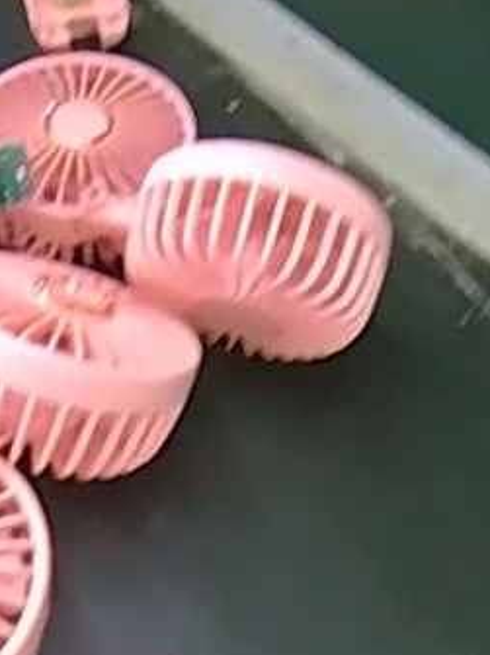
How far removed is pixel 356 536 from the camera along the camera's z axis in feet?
1.26

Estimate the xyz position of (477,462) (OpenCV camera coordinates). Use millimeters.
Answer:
(79, 45, 401)

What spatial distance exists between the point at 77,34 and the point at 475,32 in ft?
0.69

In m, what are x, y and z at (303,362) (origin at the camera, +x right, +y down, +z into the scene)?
(0.021, 0.012, 0.419)

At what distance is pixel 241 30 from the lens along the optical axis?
518mm

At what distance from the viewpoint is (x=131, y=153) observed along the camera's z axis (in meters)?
0.43

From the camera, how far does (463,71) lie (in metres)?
0.59

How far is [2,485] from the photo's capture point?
34.0 centimetres

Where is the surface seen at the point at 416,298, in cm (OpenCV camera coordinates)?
(6.5, -1.2, 44.3)

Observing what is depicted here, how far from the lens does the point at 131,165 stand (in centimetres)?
42.9

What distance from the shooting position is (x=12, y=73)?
0.45 metres

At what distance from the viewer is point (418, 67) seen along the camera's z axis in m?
0.59

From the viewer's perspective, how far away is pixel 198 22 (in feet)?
1.70
